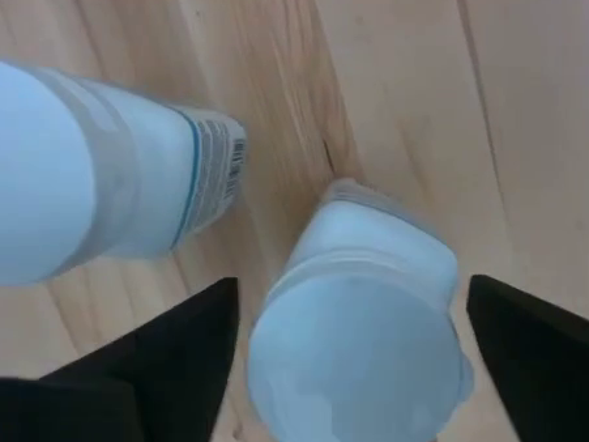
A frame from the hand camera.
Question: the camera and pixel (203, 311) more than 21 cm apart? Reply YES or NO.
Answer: NO

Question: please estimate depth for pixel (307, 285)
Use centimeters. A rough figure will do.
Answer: ~7 cm

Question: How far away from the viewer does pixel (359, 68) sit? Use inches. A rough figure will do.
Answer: ~6 in

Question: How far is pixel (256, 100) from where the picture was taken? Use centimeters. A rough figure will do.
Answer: ~15 cm

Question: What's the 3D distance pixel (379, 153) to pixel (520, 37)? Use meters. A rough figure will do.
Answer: ~0.06 m

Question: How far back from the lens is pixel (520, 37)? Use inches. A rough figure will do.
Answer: ~5 in

